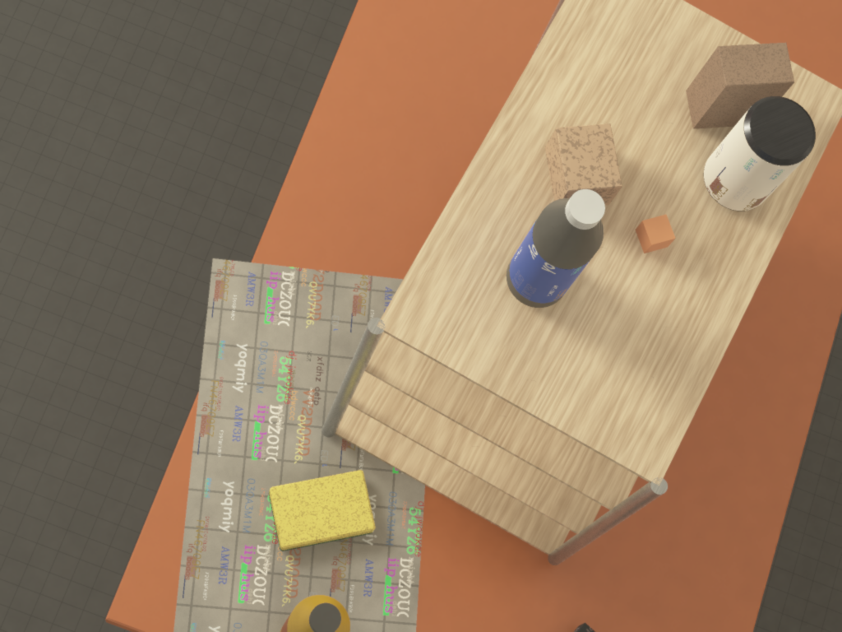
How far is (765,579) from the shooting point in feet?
6.334

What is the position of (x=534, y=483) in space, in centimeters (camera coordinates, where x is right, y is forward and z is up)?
(11.7, 177.7, -17.4)

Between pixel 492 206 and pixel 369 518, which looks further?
pixel 369 518

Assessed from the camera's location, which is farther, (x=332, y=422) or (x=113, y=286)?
(x=113, y=286)

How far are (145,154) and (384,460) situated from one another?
1.051m

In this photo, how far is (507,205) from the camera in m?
1.575

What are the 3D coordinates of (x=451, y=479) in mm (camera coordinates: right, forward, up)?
(33, 1902, -181)

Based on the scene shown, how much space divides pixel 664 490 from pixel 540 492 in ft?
0.902

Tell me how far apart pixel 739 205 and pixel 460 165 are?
1.648 ft

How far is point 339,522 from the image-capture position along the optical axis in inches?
72.80

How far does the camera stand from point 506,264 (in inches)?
61.32

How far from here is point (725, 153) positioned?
1550mm

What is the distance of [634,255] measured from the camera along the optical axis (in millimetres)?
1580

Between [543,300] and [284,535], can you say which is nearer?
[543,300]

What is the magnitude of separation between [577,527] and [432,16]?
672 millimetres

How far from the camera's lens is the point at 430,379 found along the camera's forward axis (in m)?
1.653

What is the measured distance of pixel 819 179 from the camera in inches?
82.30

